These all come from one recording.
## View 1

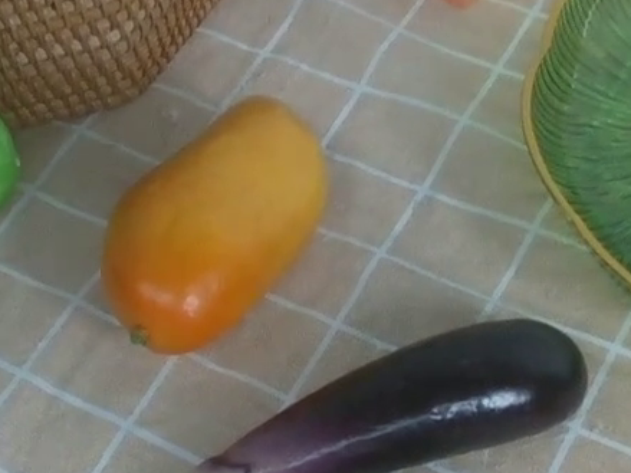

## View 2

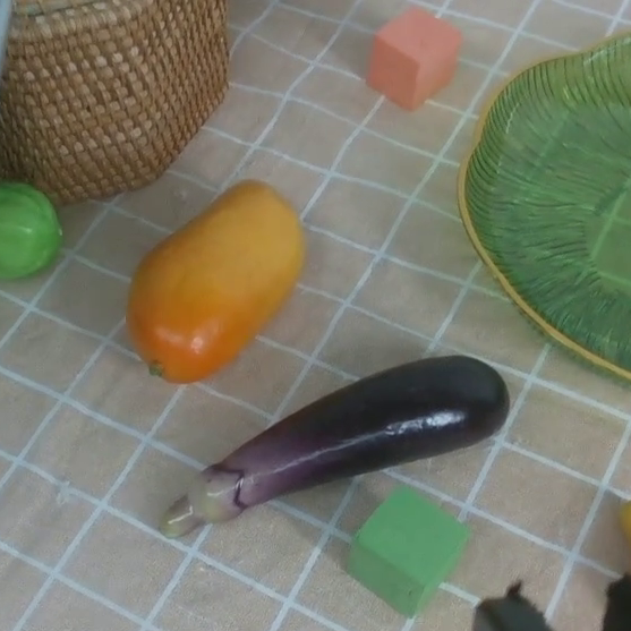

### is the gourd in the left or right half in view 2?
left

